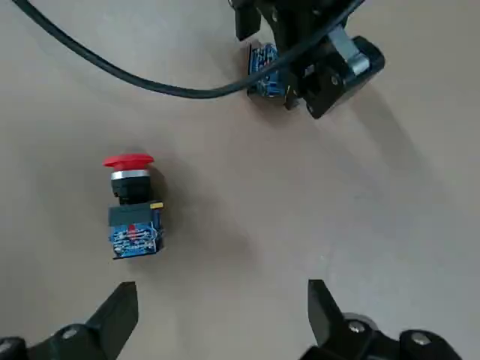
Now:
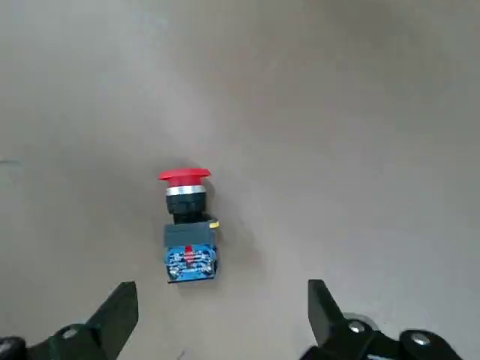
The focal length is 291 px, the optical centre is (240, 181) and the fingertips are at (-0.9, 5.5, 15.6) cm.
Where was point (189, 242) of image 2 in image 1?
[132, 222]
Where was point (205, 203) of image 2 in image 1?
[150, 185]
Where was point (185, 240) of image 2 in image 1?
[129, 220]
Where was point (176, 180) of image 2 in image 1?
[120, 165]
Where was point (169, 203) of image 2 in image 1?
[113, 186]
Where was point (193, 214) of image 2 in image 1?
[136, 196]
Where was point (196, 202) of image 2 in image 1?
[140, 185]
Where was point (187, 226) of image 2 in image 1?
[130, 207]
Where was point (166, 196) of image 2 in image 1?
[111, 180]
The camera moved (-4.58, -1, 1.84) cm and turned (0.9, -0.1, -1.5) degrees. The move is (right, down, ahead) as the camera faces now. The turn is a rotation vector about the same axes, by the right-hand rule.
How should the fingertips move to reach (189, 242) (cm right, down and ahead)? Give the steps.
Match in image 1: (132, 222)
Lens distortion: small
Corrected for the turn = (132, 222) rotated by (-0.9, 0.1, 1.5) degrees = (131, 224)
Parallax in x = 131 - 189 = -58 px
Pixels from centre = 131 - 240 = -109 px
Depth = (focal length · move right - pixels from centre · move ahead) / parallax = (291 · (-4.58) - (-109) · 1.84) / (-58) = (-1332.78 - (-200.56)) / (-58) = -1132.22 / (-58) = 19.5 cm
Right of the camera = (x - centre x) · depth / focal length = (189 - 240) · 19.5 / 291 = -3.4 cm
Down from the camera = (y - centre y) · depth / focal length = (242 - 181) · 19.5 / 291 = 4.1 cm
From the fingertips = (right, down, depth) - fingertips = (-3.4, 4.1, 19.5) - (-0.9, 5.5, 15.6) = (-2.5, -1.4, 3.9) cm
Between the fingers? no
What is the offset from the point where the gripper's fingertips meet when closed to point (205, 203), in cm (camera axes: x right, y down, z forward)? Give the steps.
Match in image 1: (150, 185)
Lens distortion: small
Corrected for the turn = (150, 185) rotated by (-0.9, 0.1, 1.5) degrees = (150, 187)
Parallax in x = 150 - 205 = -55 px
Pixels from centre = 150 - 240 = -90 px
Depth = (focal length · move right - pixels from centre · move ahead) / parallax = (291 · (-4.58) - (-90) · 1.84) / (-55) = (-1332.78 - (-165.6)) / (-55) = -1167.18 / (-55) = 21.2 cm
Right of the camera = (x - centre x) · depth / focal length = (205 - 240) · 21.2 / 291 = -2.5 cm
Down from the camera = (y - centre y) · depth / focal length = (203 - 181) · 21.2 / 291 = 1.6 cm
From the fingertips = (right, down, depth) - fingertips = (-2.5, 1.6, 21.2) - (-0.9, 5.5, 15.6) = (-1.6, -3.9, 5.6) cm
Between the fingers? no
